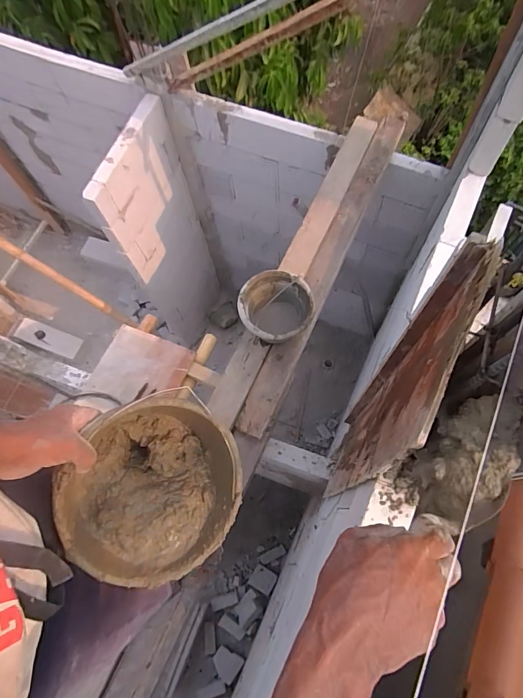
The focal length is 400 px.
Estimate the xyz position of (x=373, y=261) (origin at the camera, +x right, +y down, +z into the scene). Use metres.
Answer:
(0.726, -0.553, 2.545)

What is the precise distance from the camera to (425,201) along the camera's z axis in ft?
6.515

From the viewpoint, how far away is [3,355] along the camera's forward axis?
5.079ft

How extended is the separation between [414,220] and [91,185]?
5.194 ft

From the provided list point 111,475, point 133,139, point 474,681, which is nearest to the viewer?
point 111,475

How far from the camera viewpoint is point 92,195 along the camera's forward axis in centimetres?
190.3

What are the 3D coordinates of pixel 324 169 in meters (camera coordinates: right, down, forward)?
(0.337, -0.925, 2.127)

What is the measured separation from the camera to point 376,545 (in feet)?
0.949

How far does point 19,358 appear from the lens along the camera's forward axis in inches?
63.24

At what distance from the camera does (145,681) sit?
3.559 ft

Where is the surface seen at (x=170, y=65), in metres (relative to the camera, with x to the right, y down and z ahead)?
(-0.407, -1.297, 1.974)

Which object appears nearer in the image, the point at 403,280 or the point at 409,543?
the point at 409,543

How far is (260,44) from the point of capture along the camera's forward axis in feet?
5.645

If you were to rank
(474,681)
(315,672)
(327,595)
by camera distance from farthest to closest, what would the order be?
(474,681) → (327,595) → (315,672)

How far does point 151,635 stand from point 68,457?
996mm

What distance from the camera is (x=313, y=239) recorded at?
5.401ft

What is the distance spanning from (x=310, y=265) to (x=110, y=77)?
1.523m

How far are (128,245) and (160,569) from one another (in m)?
1.991

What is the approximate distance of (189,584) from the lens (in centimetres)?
119.9

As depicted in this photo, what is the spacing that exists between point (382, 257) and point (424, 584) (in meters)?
2.395

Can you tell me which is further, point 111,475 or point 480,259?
point 111,475

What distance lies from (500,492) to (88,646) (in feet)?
1.873

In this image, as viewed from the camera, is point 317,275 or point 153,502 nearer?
point 153,502
